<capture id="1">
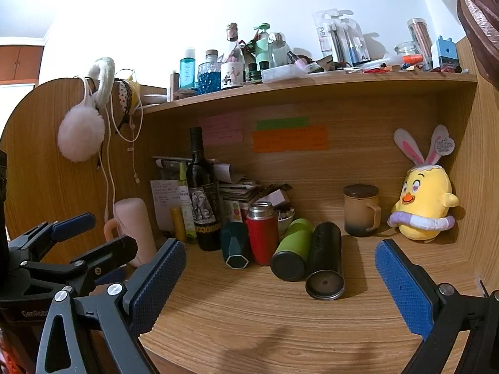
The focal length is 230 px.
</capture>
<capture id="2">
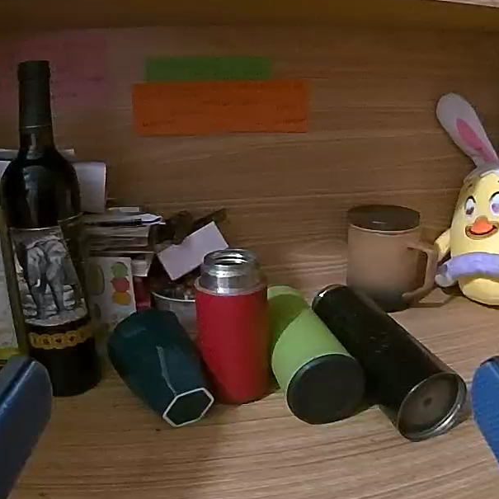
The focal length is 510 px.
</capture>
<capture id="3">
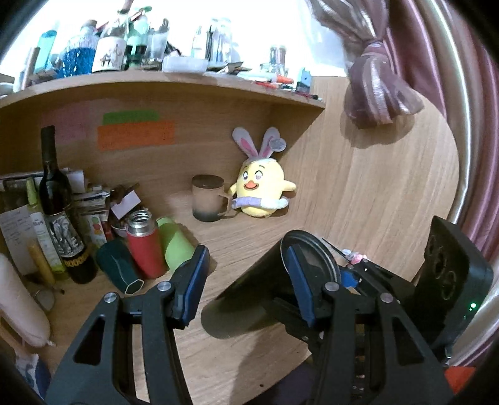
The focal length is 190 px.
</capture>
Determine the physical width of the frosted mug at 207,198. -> 10.1 centimeters
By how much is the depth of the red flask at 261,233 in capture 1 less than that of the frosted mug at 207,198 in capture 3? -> 7.3 centimeters
